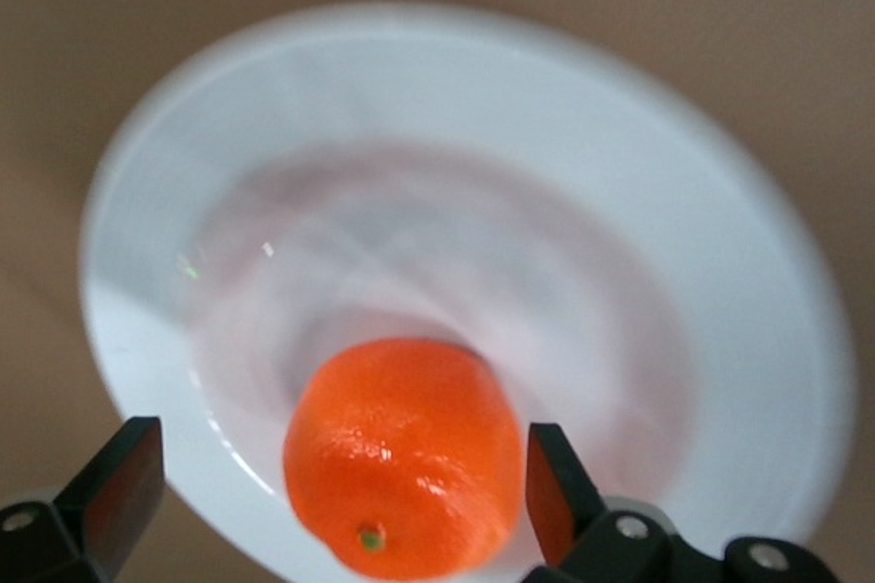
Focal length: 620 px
Which direction and how far sideways to align the fingertips with the orange at pixel (404, 457)?
right: 1.6 centimeters
